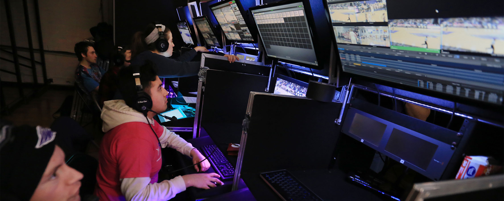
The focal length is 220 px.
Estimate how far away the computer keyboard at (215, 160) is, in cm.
124.5
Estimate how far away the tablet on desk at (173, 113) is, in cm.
194.3
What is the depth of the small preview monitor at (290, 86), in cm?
153.7
